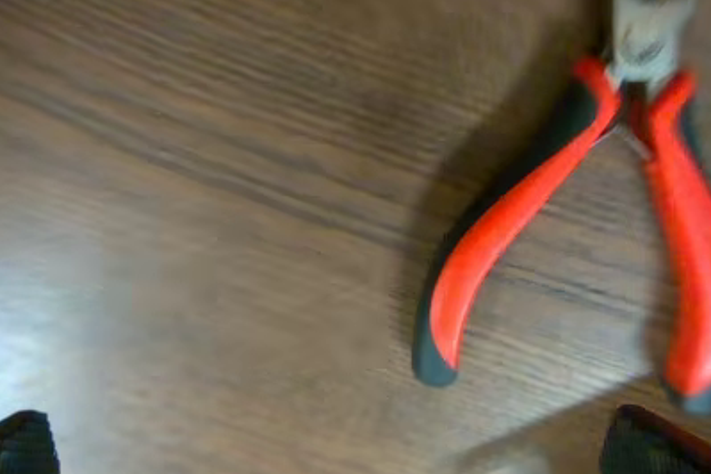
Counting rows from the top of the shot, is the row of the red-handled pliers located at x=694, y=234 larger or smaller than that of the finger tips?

smaller

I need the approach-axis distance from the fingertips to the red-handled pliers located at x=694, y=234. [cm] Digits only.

4.3

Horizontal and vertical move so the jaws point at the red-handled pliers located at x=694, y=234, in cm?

right by 8.0, up by 1.7

